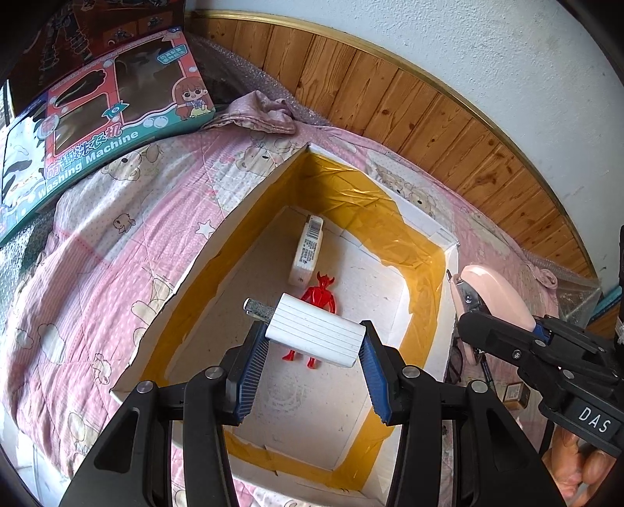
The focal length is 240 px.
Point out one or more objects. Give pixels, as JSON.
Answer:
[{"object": "pink bear-print quilt", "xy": [97, 273]}]

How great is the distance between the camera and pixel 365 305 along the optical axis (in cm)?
32.0

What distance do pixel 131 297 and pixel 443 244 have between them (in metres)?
0.396

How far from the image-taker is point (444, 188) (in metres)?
0.507

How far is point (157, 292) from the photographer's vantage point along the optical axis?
24.5 cm

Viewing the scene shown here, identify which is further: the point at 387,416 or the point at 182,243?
the point at 182,243

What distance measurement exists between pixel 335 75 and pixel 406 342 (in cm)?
51.0

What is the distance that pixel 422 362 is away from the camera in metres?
0.207

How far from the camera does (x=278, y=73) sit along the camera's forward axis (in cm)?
40.8

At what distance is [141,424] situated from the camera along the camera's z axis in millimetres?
46

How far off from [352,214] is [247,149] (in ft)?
0.770

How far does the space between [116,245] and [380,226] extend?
1.200 feet

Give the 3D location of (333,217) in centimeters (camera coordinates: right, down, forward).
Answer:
(3.0, -6.6, 33.1)

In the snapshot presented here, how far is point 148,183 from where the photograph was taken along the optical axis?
11.20 inches

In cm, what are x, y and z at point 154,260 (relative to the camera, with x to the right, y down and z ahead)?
(-20.2, -0.5, 26.0)

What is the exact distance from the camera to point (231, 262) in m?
0.251

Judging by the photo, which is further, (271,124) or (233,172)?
(271,124)

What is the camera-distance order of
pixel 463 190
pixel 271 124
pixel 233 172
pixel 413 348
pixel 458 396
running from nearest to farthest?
pixel 458 396
pixel 413 348
pixel 233 172
pixel 271 124
pixel 463 190
